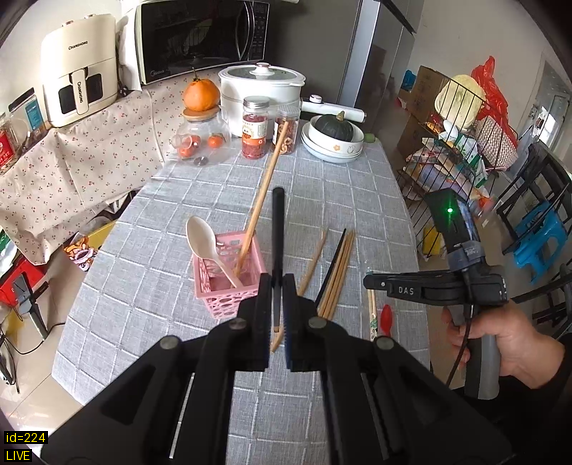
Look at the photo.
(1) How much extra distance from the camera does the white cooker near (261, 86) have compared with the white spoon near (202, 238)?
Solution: 0.199m
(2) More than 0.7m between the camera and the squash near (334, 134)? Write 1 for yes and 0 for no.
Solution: 0
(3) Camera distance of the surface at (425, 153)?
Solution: 0.541m
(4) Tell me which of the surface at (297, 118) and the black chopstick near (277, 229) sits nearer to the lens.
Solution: the black chopstick near (277, 229)
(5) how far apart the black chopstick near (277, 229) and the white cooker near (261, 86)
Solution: 0.442m
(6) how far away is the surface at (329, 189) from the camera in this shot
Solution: 0.473m
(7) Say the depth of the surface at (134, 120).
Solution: 0.471m
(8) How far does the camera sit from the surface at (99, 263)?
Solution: 0.292m
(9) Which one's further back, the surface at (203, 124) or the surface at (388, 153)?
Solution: the surface at (388, 153)
